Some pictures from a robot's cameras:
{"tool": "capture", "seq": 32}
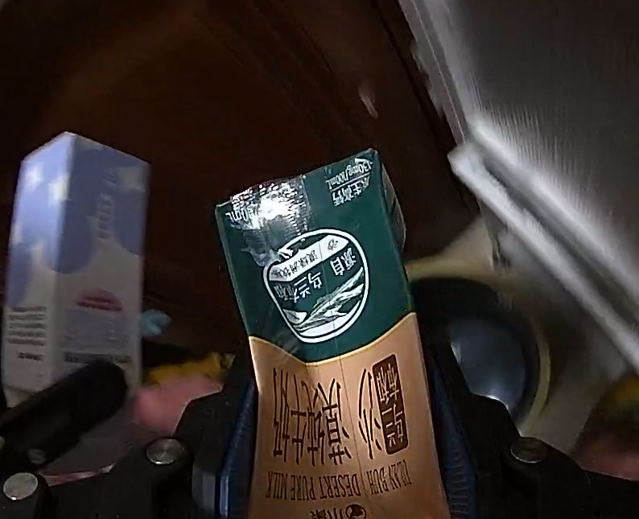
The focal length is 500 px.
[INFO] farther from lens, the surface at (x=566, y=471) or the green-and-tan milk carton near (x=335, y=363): green-and-tan milk carton near (x=335, y=363)
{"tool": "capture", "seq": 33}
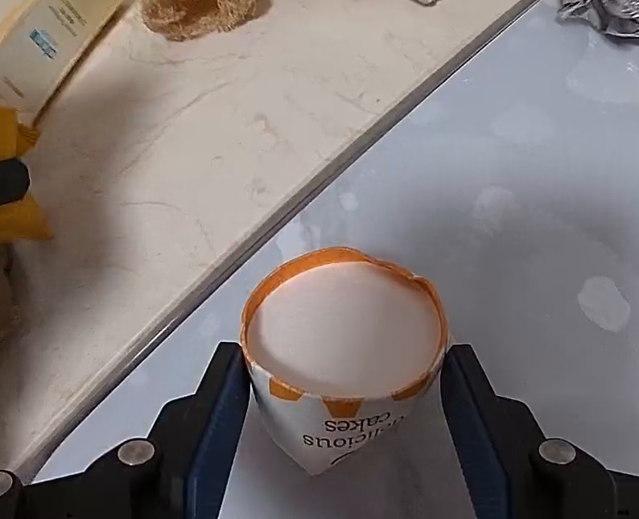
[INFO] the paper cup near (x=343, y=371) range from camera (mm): 108
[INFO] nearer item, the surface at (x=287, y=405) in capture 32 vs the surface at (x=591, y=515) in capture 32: surface at (x=591, y=515) in capture 32
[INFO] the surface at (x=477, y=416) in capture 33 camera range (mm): 93
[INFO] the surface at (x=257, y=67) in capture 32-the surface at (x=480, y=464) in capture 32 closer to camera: surface at (x=480, y=464) in capture 32
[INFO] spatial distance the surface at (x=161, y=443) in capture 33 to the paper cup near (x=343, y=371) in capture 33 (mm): 43
